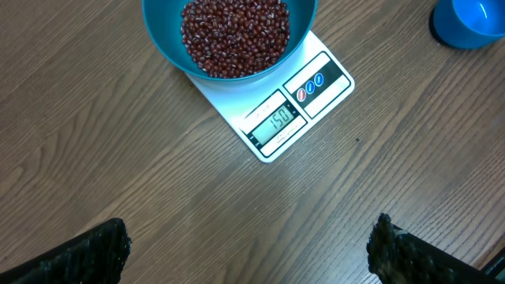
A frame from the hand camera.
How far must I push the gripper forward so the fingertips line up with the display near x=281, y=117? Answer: About 22.5 cm.
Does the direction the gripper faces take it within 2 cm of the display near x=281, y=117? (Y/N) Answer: N.
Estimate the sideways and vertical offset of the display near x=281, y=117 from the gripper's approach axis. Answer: Right 3.4 cm, then down 3.9 cm.
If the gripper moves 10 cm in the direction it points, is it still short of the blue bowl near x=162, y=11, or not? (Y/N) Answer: Y.
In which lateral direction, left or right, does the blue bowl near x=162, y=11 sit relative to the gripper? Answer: Left.
